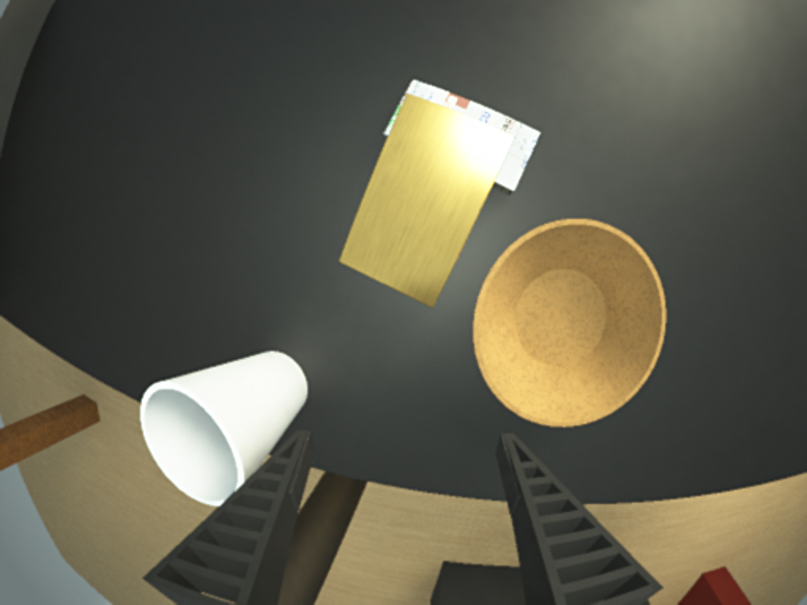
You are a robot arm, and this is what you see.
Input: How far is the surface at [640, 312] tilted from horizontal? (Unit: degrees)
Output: roughly 51 deg
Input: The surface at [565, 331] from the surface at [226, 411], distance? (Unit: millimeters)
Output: roughly 194 millimetres
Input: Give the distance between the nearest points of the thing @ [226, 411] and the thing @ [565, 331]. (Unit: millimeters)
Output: roughly 114 millimetres
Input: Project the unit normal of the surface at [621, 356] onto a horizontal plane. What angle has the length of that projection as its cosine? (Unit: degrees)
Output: roughly 40 deg
